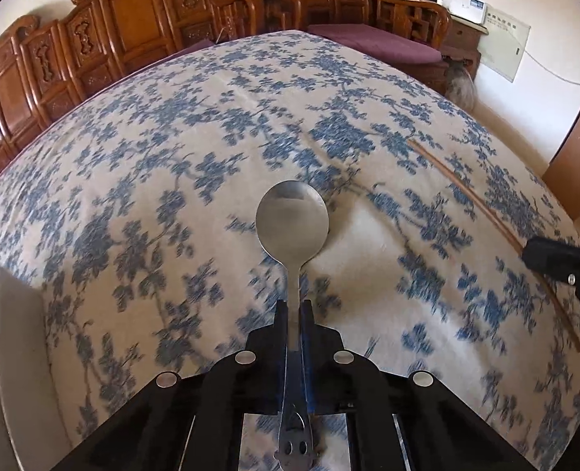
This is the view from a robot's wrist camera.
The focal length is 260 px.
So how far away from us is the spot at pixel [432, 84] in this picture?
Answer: 805mm, roughly.
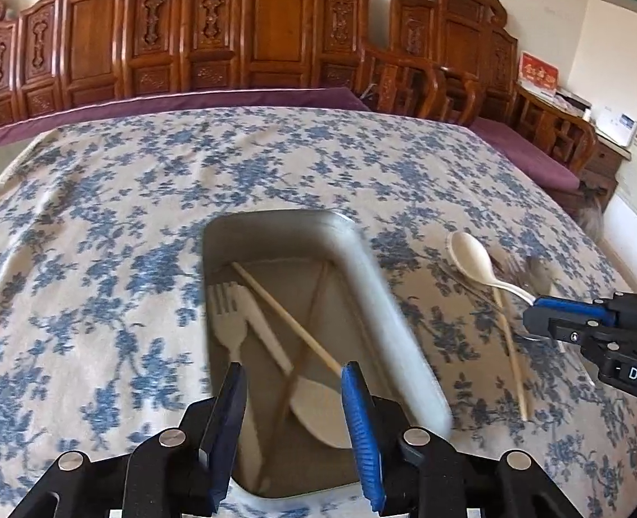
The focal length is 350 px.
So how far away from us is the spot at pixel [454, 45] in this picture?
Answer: 1238mm, roughly.
